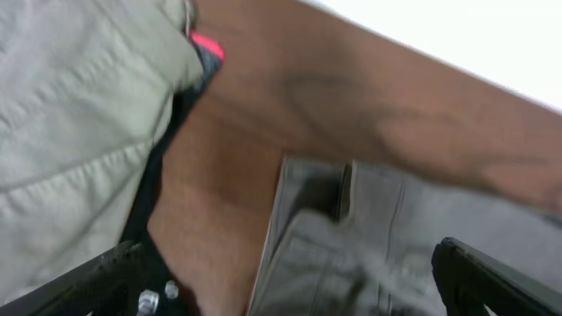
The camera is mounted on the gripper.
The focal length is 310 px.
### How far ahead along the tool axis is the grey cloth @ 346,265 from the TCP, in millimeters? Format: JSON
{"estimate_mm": 100}

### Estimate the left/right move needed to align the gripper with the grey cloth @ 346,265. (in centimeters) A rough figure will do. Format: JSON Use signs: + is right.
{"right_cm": 4}

